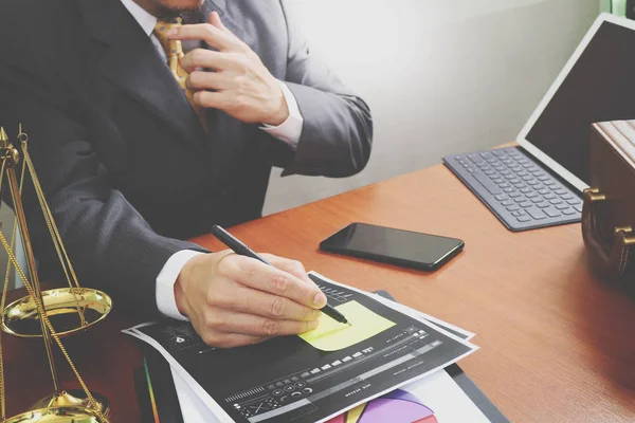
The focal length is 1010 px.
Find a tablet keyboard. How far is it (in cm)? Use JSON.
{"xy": [516, 188], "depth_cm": 112.6}
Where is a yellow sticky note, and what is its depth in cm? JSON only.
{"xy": [346, 332], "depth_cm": 83.2}
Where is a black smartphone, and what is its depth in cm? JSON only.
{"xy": [393, 245], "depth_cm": 100.4}
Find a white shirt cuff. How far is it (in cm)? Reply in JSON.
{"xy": [170, 281], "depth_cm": 90.1}
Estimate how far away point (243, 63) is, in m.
1.10
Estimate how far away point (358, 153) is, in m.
1.27
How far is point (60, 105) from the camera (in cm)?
110.6
